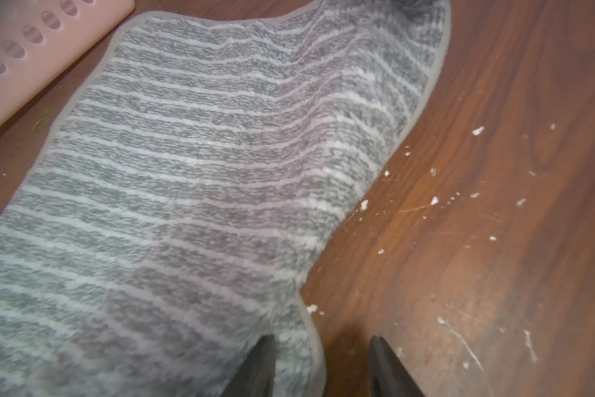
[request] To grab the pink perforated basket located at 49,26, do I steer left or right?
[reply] left
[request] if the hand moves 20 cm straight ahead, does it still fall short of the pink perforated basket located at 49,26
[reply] no
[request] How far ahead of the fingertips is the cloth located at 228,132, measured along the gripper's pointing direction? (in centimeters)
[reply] 7.9
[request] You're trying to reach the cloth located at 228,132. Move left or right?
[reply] left
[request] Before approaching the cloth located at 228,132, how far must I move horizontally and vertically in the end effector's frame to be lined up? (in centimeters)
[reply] 5.5 to the left and 6.3 up
